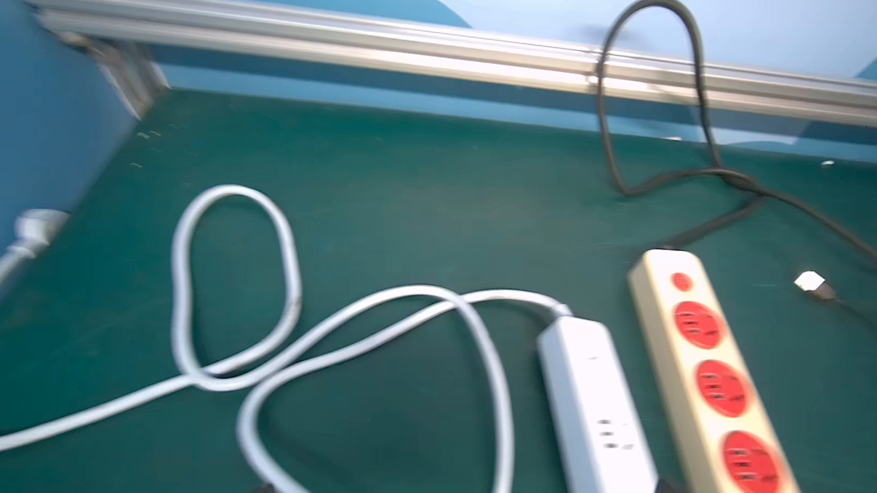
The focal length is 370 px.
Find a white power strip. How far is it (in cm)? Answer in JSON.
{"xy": [594, 417], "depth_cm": 21.3}
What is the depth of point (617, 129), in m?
0.427
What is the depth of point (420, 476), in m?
0.221
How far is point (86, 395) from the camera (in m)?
0.227
